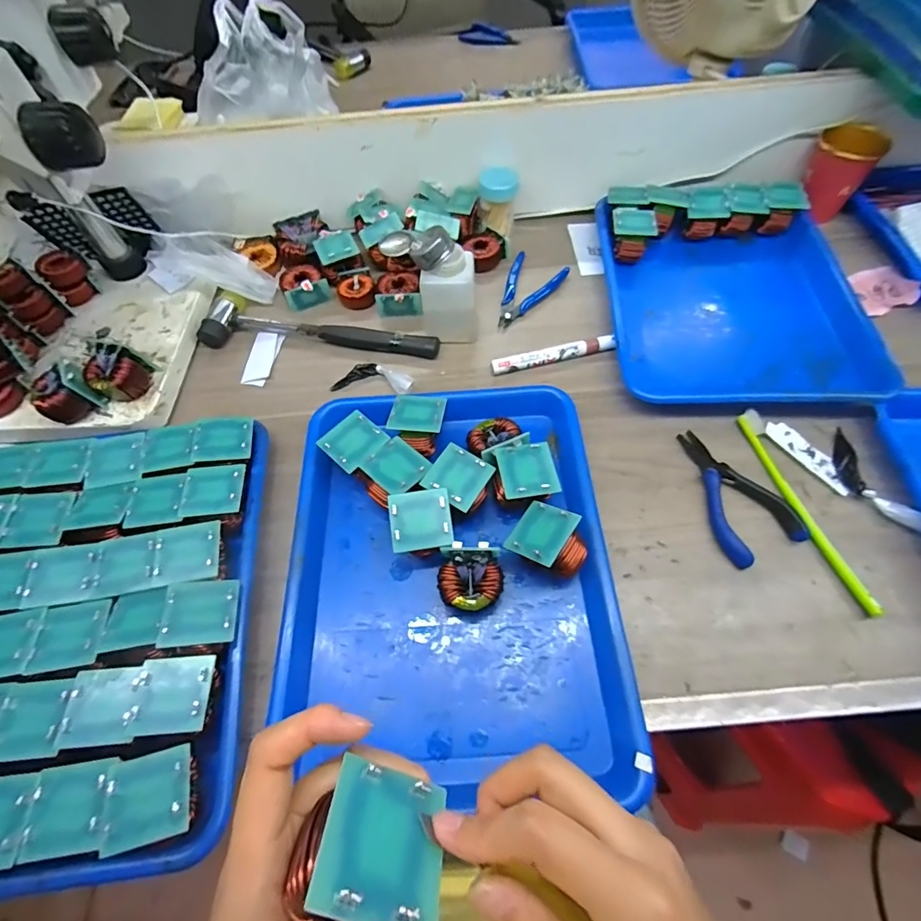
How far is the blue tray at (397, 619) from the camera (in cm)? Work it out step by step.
Edge pixels: (459, 391), (459, 809)
True size across the view ~ 33.4 cm
Size in pixels = 809 - 391 = 418 px
Focal length ~ 460 px
Depth = focal length * true size / size in pixels = 460 * 33.4 / 418 = 36.8 cm
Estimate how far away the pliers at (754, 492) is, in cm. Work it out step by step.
Edge pixels: (677, 434), (751, 567)
True size across the view ~ 13.0 cm
Size in pixels = sqrt((751 - 677)**2 + (567 - 434)**2) = 152 px
Depth = focal length * true size / size in pixels = 460 * 13.0 / 152 = 39.3 cm
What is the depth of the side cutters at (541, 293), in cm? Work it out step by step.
Edge pixels: (523, 252), (498, 327)
True size across the view ~ 9.3 cm
Size in pixels = sqrt((523 - 498)**2 + (327 - 252)**2) = 79 px
Depth = focal length * true size / size in pixels = 460 * 9.3 / 79 = 54.2 cm
